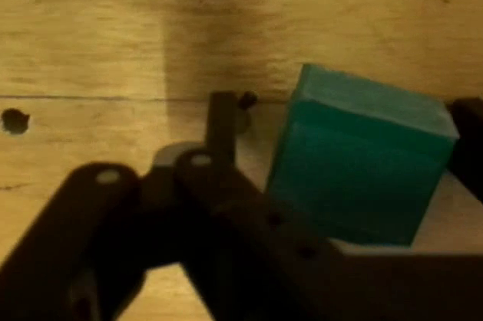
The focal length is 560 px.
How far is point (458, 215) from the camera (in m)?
0.18
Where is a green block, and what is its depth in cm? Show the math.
Pixel: (368, 135)
Endpoints: (279, 138), (437, 182)
Apparent span = √((437 - 279)² + (182 - 138)²) = 164 px
True span ≈ 4.1 cm
Depth = focal length · true span / apparent span = 560 · 4.1 / 164 = 14.0 cm
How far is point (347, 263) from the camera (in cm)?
8.1
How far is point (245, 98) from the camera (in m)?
0.17
